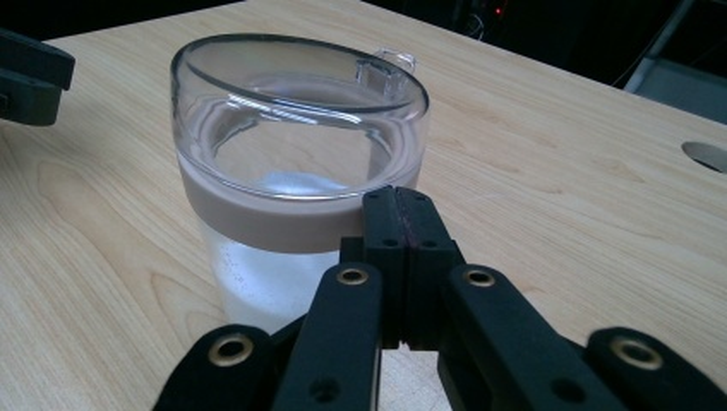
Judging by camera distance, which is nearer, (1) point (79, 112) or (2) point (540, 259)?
(2) point (540, 259)

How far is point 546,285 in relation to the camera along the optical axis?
202 mm

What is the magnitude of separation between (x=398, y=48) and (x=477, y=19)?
58.40 inches

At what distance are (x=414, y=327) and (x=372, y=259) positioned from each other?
18 millimetres

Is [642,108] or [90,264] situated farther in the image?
[642,108]

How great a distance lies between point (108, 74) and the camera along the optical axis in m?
0.324

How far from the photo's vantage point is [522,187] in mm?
263

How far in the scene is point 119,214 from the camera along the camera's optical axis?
0.209 meters

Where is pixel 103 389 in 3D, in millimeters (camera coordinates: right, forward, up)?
(-101, 144, -72)

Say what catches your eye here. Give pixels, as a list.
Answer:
- jar (295,172)

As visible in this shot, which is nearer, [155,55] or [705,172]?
[705,172]

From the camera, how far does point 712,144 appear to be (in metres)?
0.336

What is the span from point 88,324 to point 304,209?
13.2 centimetres

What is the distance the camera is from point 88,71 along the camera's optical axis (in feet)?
1.064

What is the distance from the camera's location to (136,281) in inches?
7.07

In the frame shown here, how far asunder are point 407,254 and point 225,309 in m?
0.118

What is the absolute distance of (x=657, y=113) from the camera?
0.372 metres

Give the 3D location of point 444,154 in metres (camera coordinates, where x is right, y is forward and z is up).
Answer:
(0.062, 0.283, 0.038)
